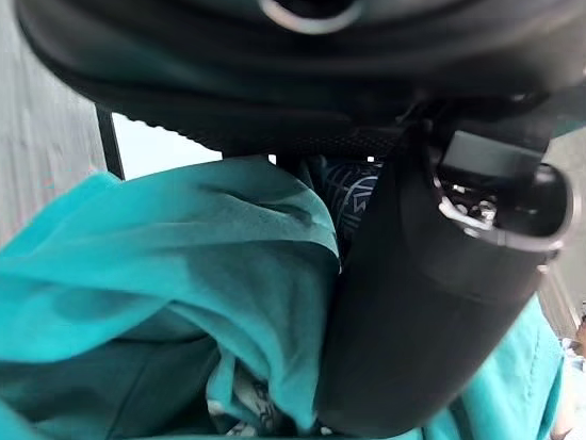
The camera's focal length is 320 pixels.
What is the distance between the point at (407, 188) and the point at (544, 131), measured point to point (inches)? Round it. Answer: Roughly 1 in.
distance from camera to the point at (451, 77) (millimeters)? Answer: I'd estimate 52 mm.
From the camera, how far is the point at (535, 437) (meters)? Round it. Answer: 0.09 m, roughly.
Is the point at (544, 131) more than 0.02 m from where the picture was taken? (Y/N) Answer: Y
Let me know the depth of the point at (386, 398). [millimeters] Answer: Maybe 73 mm.
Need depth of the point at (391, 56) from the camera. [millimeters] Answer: Somewhere near 49 mm.
